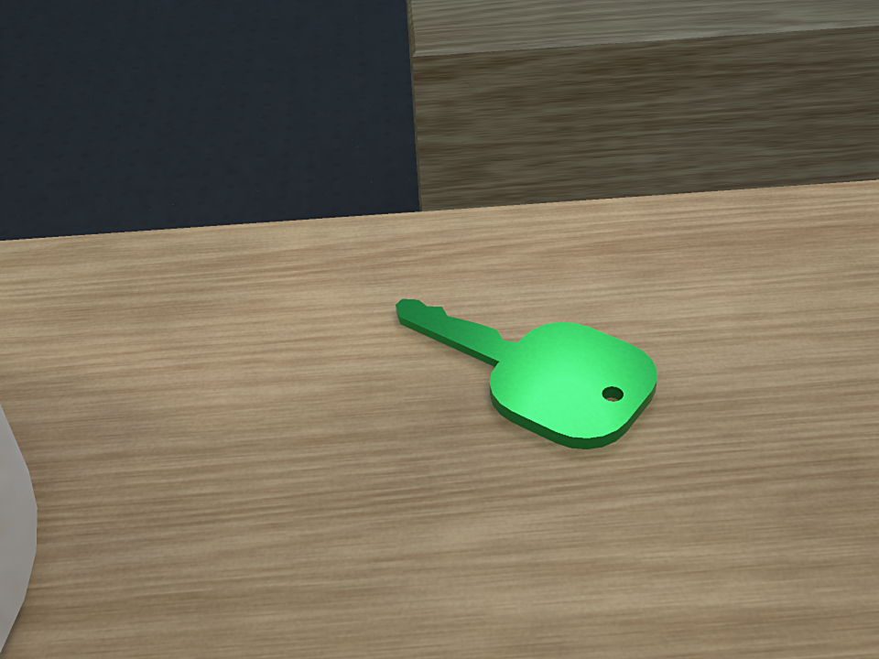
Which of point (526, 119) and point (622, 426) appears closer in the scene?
point (622, 426)

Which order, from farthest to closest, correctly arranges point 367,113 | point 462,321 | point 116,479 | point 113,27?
point 113,27, point 367,113, point 462,321, point 116,479

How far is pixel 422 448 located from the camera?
0.656ft

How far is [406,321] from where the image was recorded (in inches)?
8.79

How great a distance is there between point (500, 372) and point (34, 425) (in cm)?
8.8

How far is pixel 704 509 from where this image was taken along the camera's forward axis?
0.187 meters

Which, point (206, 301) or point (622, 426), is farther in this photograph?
point (206, 301)

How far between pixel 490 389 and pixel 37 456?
0.084m

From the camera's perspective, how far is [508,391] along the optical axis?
20.6cm

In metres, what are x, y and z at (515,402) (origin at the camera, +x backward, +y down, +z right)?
(-0.203, 0.013, 0.014)

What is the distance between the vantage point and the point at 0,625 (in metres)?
0.166

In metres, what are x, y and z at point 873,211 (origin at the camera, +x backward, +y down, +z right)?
(-0.248, -0.026, 0.097)

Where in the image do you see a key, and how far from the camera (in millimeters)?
[551, 375], 208 millimeters

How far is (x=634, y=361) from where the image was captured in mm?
210

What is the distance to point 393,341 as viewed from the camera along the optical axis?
0.222m

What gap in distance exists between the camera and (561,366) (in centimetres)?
21.0

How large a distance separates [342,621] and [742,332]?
0.099 m

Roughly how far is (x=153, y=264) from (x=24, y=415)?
0.048 meters
